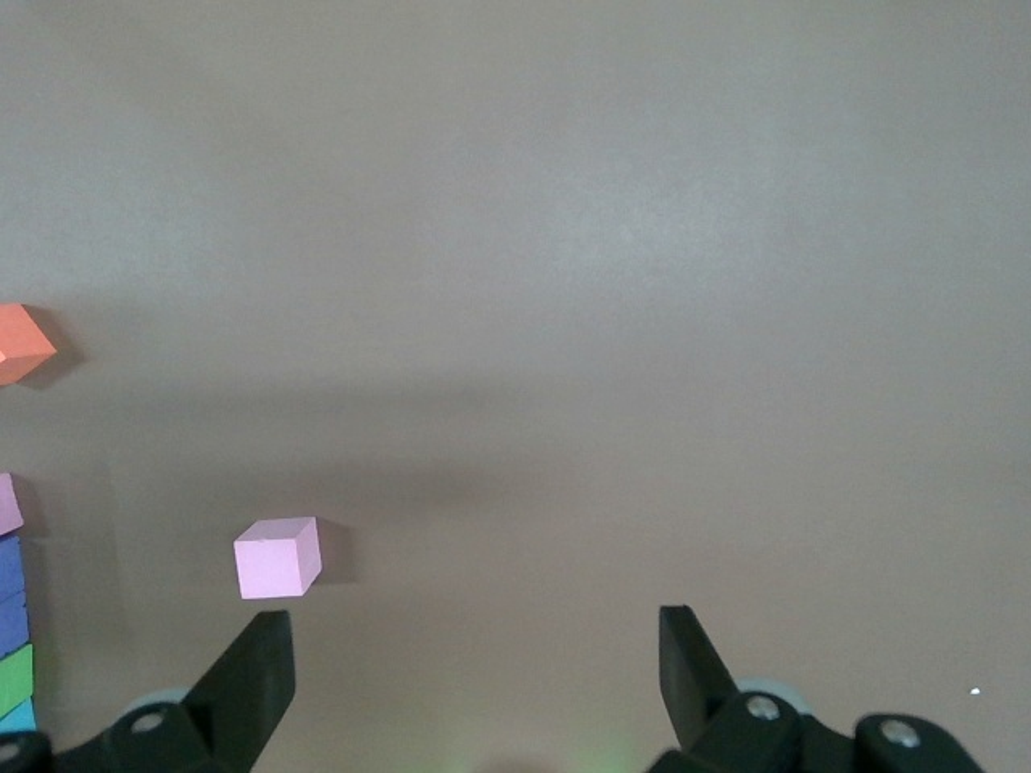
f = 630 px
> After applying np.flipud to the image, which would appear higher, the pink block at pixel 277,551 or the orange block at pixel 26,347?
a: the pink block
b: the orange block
a
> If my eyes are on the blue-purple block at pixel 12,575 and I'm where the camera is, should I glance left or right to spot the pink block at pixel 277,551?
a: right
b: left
a
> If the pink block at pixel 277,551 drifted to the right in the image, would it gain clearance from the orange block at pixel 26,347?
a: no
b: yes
b
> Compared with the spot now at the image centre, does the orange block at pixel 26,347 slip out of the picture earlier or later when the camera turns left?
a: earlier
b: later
b
